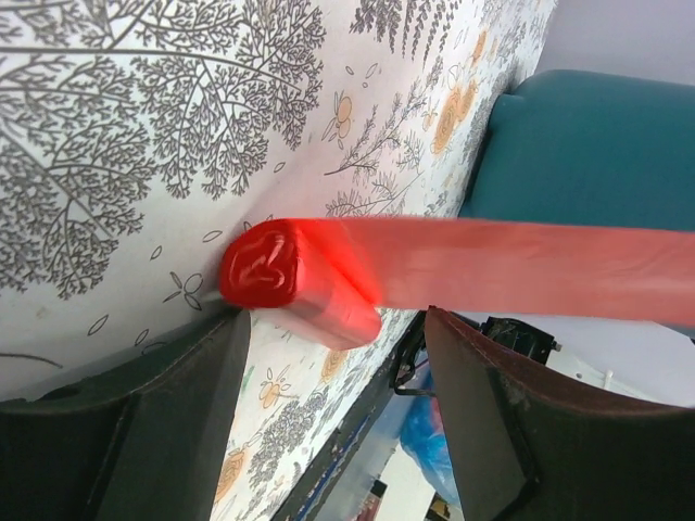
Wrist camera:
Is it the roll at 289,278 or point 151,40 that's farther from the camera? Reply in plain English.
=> In terms of distance to the camera, between the roll at 289,278 and point 151,40 the larger belongs to the roll at 289,278.
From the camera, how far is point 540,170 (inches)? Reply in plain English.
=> The camera is separated from point 540,170 by 15.4in.
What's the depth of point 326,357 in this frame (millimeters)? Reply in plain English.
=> From the viewpoint of this photo, point 326,357 is 259mm away.
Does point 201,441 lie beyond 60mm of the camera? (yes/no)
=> yes
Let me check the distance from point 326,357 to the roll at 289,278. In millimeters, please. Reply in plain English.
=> The distance separating point 326,357 and the roll at 289,278 is roughly 146mm.
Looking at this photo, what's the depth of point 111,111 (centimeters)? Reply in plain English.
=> From the viewpoint of this photo, point 111,111 is 8.2cm away.
